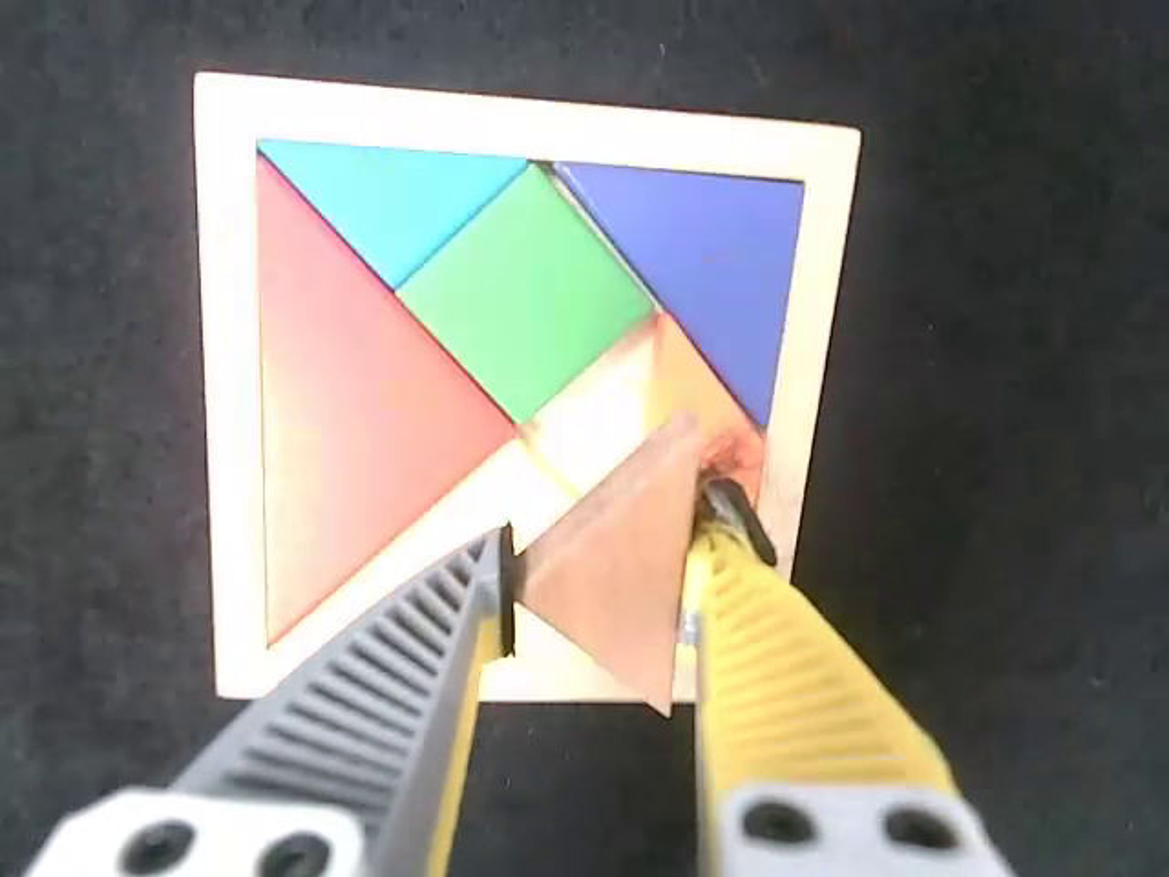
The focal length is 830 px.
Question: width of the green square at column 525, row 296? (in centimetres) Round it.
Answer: 4 centimetres.

